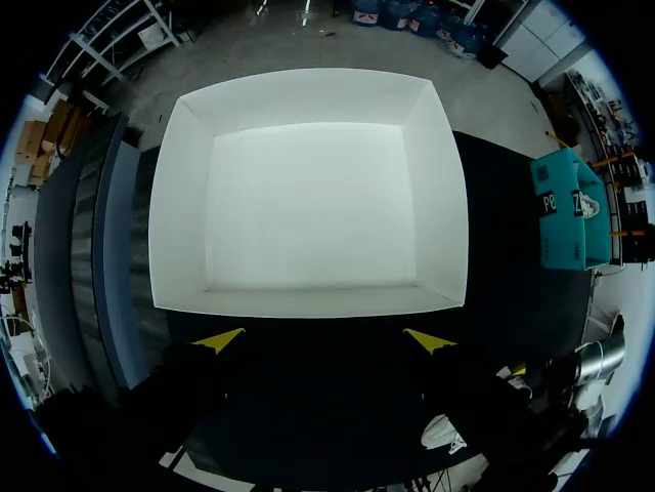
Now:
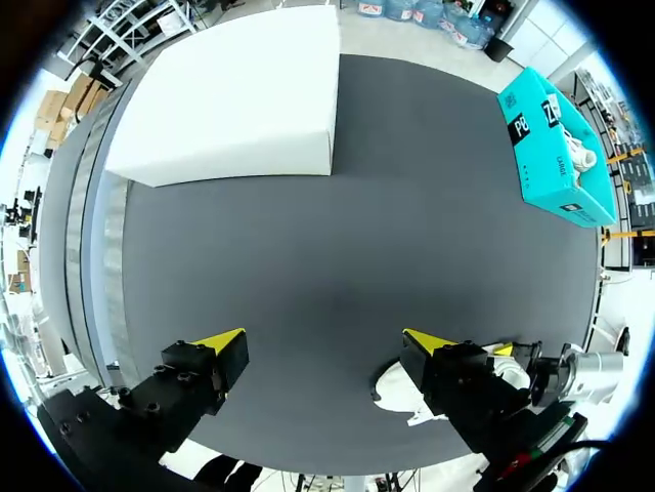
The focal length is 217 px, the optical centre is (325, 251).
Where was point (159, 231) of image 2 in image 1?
hidden
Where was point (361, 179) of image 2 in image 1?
hidden
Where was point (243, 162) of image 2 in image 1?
[355, 299]
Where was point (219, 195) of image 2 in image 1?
hidden
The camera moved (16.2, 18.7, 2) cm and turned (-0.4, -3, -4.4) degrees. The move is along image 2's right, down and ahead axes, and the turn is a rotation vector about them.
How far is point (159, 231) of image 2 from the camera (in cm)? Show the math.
In image 1: hidden, so can't triangulate
Estimated depth ≈ 33.6 cm
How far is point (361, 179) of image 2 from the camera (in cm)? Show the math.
In image 1: hidden, so can't triangulate
Estimated depth ≈ 31.8 cm
